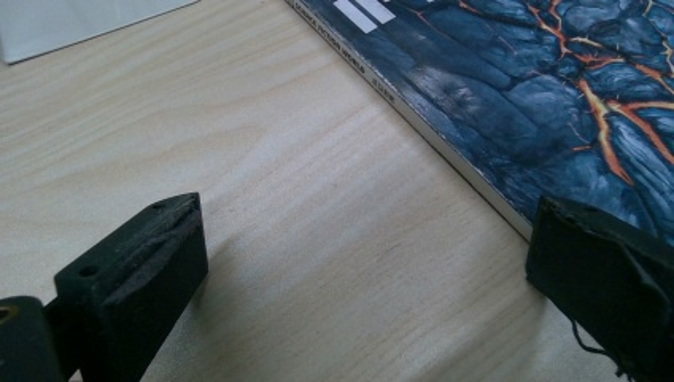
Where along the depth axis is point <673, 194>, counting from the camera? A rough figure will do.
4 inches
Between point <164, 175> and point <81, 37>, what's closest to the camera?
Point <164, 175>
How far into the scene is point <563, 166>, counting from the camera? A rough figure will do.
4 inches
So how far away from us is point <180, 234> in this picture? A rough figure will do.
3 inches
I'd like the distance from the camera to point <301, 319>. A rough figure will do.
4 inches
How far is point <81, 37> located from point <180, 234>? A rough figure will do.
5 inches
